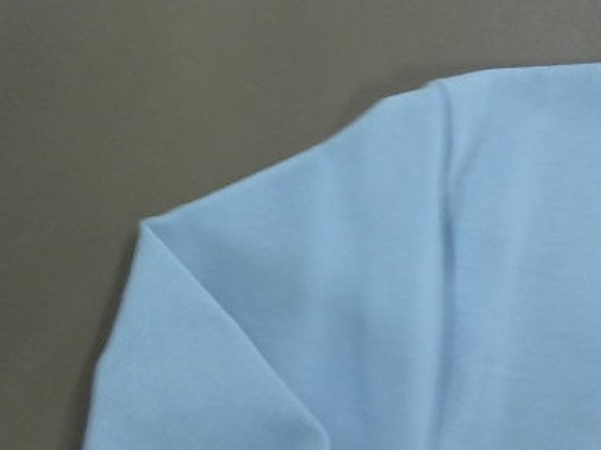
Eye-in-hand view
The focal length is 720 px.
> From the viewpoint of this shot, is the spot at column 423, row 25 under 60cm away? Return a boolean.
true
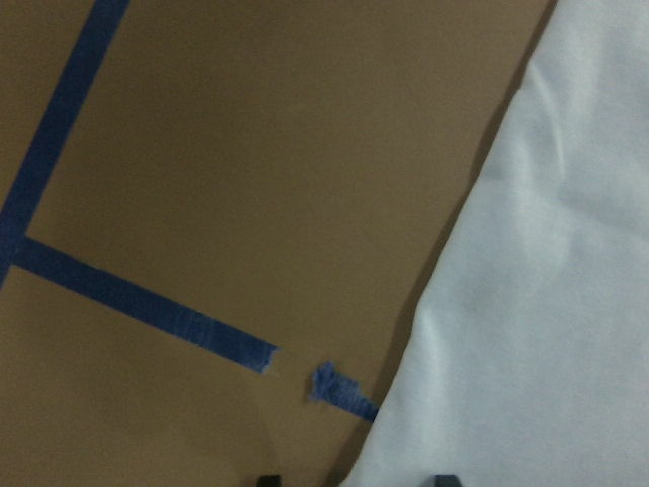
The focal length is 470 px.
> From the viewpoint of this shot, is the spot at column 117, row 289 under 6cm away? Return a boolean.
false
